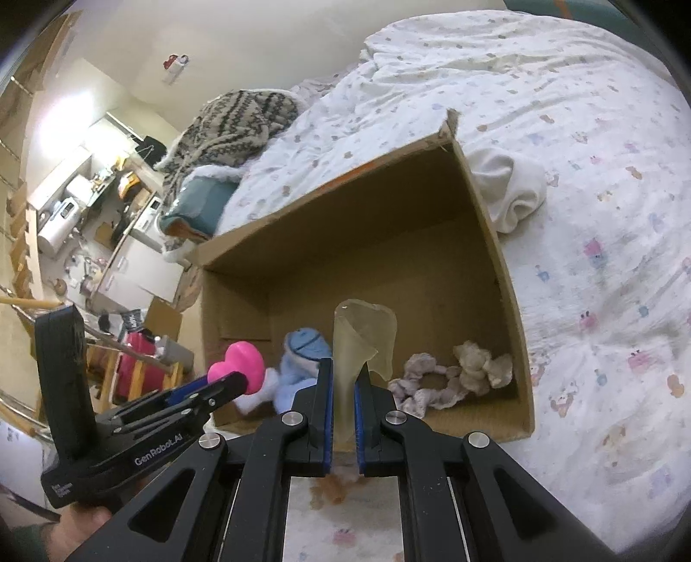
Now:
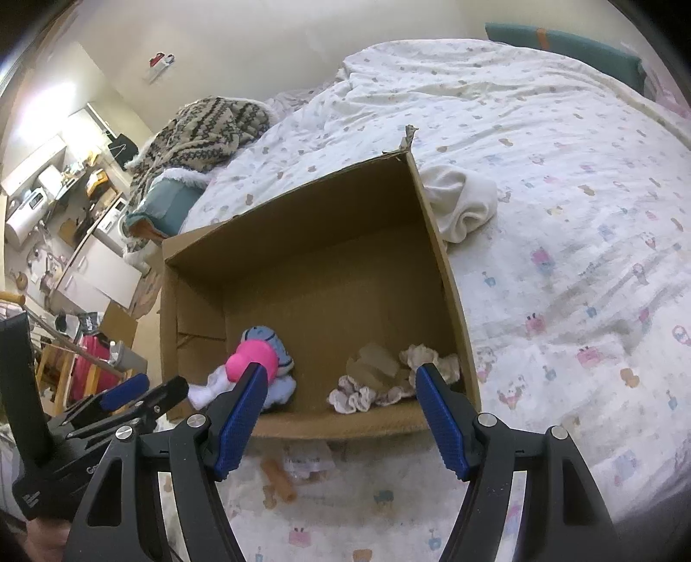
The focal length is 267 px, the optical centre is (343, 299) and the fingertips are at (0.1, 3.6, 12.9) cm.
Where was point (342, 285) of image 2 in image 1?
[390, 282]
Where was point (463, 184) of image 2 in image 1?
[511, 169]
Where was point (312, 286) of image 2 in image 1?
[358, 284]
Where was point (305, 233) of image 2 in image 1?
[348, 227]
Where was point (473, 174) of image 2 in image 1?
[520, 157]
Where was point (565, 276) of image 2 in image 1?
[618, 271]
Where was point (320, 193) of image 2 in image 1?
[361, 183]
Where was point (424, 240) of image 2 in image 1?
[476, 233]
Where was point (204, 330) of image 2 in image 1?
[248, 332]
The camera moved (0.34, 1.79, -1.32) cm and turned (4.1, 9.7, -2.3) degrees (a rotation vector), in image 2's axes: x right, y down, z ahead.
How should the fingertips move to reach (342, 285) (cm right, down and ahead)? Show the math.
Match in image 1: (390, 282)
Lens distortion: small
Corrected for the turn = (390, 282) rotated by (-4.1, -9.7, 2.3) degrees = (345, 302)
Shift in y = 302 − 285 = 17 px
Pixels from centre = 302 − 299 = 3 px
Depth = (focal length × move down − pixels from centre × move ahead) / shift = (267 × 1.79 − 3 × (-1.32)) / 17 = (477.93 − (-3.96)) / 17 = 481.89 / 17 = 28.3 cm
Right of the camera = (x − centre x) × depth / focal length = (342 − 343) × 28.3 / 267 = -0.1 cm
Down from the camera = (y − centre y) × depth / focal length = (285 − 299) × 28.3 / 267 = -1.5 cm
Offset = (right, down, depth) − fingertips = (-0.1, -1.5, 28.3) − (0.1, 3.6, 12.9) = (-0.2, -5.1, 15.4) cm
Between the fingers? no
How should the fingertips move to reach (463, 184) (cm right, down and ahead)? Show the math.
Match in image 1: (511, 169)
Lens distortion: too large to triangulate
Depth by eye ≈ 24.4 cm
Right of the camera ≈ 12.8 cm
Down from the camera ≈ -12.3 cm
Offset = (right, down, depth) − fingertips = (12.8, -12.3, 24.4) − (0.1, 3.6, 12.9) = (12.7, -15.9, 11.5) cm
Between the fingers? no
